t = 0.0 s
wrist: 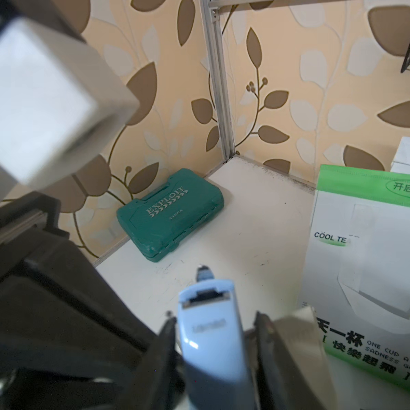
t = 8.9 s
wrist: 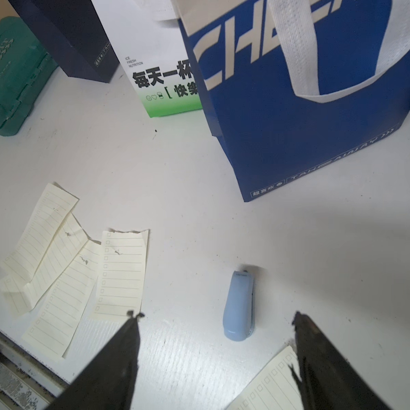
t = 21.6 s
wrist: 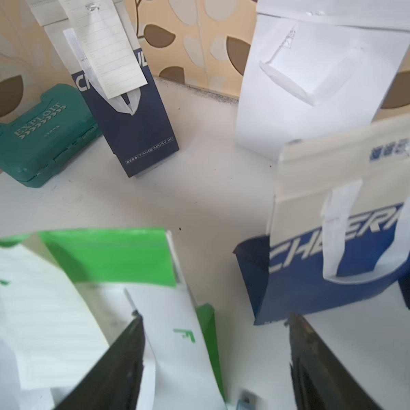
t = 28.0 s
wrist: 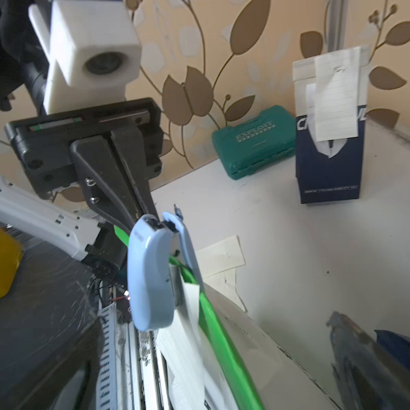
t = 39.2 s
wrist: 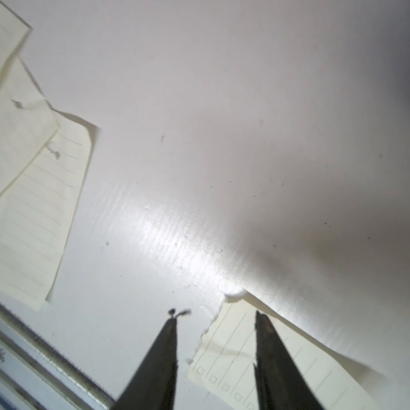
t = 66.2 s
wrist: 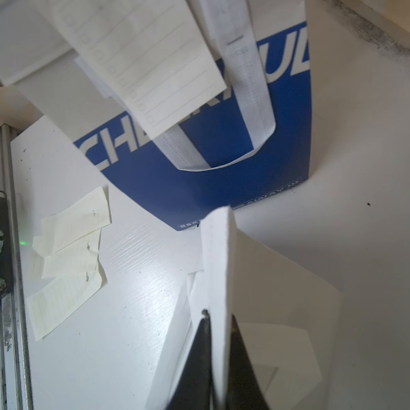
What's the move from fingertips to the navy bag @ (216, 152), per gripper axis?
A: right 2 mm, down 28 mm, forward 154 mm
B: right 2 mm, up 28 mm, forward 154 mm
B

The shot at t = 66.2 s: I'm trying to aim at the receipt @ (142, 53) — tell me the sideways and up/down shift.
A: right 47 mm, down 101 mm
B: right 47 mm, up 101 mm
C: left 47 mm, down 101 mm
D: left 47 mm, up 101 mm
D

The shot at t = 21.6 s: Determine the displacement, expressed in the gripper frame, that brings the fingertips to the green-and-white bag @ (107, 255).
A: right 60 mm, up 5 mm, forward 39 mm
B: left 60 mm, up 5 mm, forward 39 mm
B

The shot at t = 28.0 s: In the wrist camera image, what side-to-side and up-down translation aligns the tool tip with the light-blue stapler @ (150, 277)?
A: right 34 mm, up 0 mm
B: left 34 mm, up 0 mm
B

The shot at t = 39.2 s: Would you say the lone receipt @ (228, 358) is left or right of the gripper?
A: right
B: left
A

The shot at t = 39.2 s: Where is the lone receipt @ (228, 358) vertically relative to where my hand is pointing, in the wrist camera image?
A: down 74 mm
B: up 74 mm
A

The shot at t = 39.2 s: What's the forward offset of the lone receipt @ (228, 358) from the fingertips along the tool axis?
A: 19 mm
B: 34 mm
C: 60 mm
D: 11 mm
B

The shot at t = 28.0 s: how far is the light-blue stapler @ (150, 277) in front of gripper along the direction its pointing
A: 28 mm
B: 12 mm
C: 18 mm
A

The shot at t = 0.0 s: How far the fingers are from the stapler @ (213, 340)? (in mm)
11 mm

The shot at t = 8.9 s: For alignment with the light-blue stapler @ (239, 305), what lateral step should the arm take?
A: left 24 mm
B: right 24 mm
B

